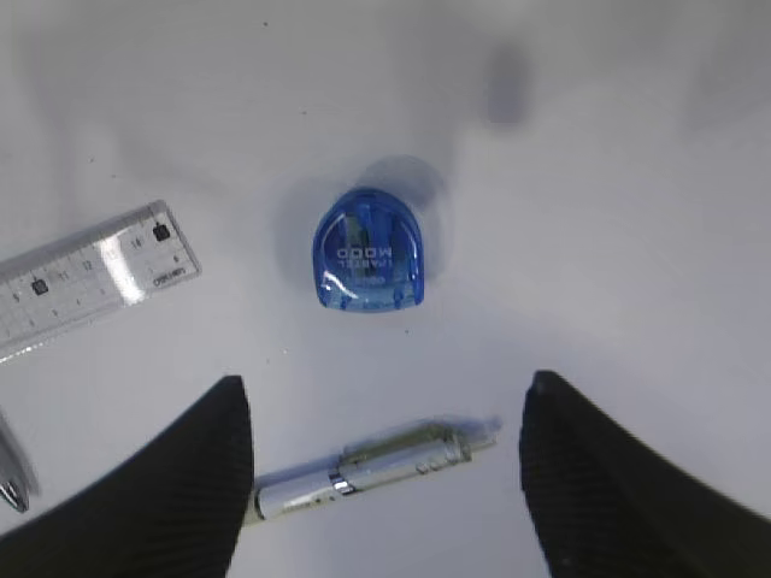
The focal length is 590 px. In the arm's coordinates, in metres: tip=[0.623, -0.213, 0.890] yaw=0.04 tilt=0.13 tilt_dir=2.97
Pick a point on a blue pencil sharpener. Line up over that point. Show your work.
Blue pencil sharpener: at (368, 246)
Spot straight below the gripper: (406, 253)
Offset right in the image: about -0.013 m
Offset up in the image: about 0.004 m
Image right, in the arm's axes = (cos(yaw), sin(yaw)) = (cos(0.04), sin(0.04)) = (0.999, 0.040)
Image up, in the arm's axes = (-sin(yaw), cos(yaw)) = (-0.040, 0.999)
Move = offset right * image right + offset up * image up = -0.013 * (0.999, 0.040) + 0.004 * (-0.040, 0.999) = (-0.013, 0.003) m
Goal = tip + move = (0.623, -0.213) + (-0.013, 0.003) = (0.610, -0.210) m
Distance to move = sqrt((-0.013)^2 + 0.003^2) = 0.013 m
Lined up before moving (within 0.02 m)? 0.013 < 0.02, so yes
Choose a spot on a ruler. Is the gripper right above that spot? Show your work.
Ruler: at (103, 270)
Spot straight below the gripper: (406, 253)
Offset right in the image: about -0.113 m
Offset up in the image: about -0.016 m
Image right, in the arm's axes = (cos(yaw), sin(yaw)) = (cos(0.04), sin(0.04)) = (0.999, 0.040)
Image up, in the arm's axes = (-sin(yaw), cos(yaw)) = (-0.040, 0.999)
Move = offset right * image right + offset up * image up = -0.113 * (0.999, 0.040) + (-0.016) * (-0.040, 0.999) = (-0.112, -0.021) m
Goal = tip + move = (0.623, -0.213) + (-0.112, -0.021) = (0.511, -0.234) m
Distance to move = sqrt((-0.112)^2 + (-0.021)^2) = 0.114 m
Lined up (within 0.02 m)? 0.114 >= 0.02, so no
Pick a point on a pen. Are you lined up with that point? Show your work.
Pen: at (435, 446)
Spot straight below the gripper: (406, 253)
Offset right in the image: about 0.011 m
Offset up in the image: about -0.075 m
Image right, in the arm's axes = (cos(yaw), sin(yaw)) = (cos(0.04), sin(0.04)) = (0.999, 0.040)
Image up, in the arm's axes = (-sin(yaw), cos(yaw)) = (-0.040, 0.999)
Move = offset right * image right + offset up * image up = 0.011 * (0.999, 0.040) + (-0.075) * (-0.040, 0.999) = (0.014, -0.074) m
Goal = tip + move = (0.623, -0.213) + (0.014, -0.074) = (0.637, -0.287) m
Distance to move = sqrt(0.014^2 + (-0.074)^2) = 0.075 m
Lined up (within 0.02 m)? 0.075 >= 0.02, so no
